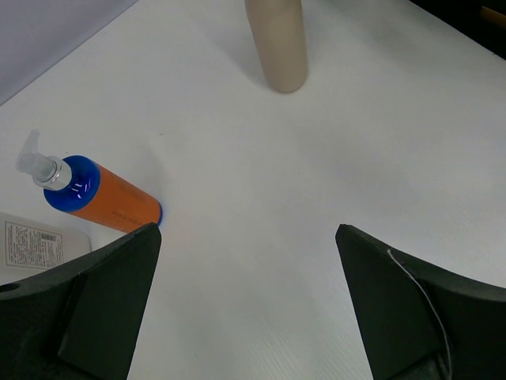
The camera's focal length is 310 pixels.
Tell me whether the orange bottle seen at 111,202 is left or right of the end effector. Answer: left
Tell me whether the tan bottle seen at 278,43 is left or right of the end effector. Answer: right
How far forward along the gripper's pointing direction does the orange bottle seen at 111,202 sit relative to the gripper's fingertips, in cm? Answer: 11.0 cm
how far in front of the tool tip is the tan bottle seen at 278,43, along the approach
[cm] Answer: 26.8 cm
